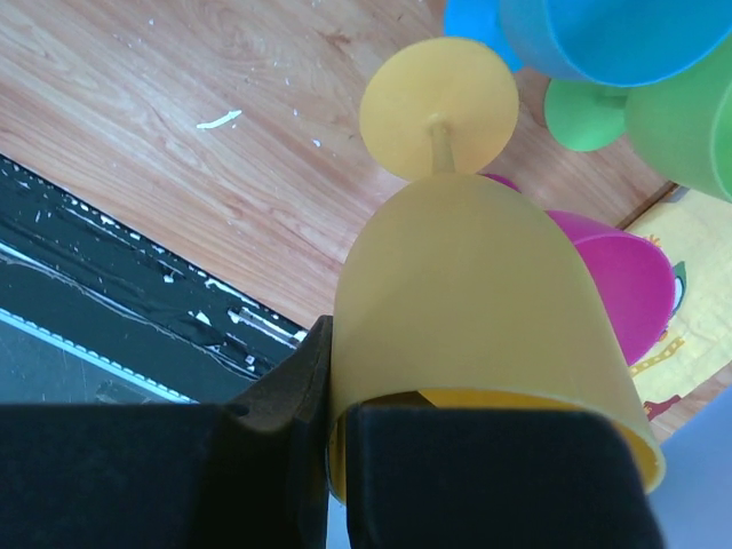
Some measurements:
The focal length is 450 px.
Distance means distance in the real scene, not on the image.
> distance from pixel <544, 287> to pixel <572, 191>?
About 30.3 cm apart.
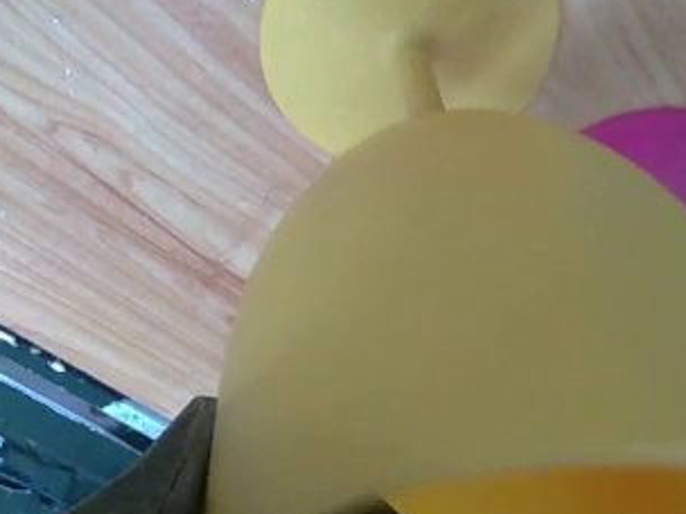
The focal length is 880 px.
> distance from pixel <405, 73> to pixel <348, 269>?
About 12.4 cm apart.
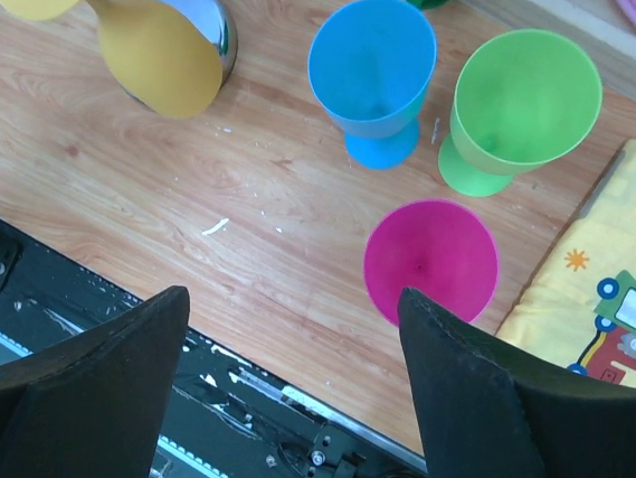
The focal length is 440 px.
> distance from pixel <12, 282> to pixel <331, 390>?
About 40.2 cm apart.
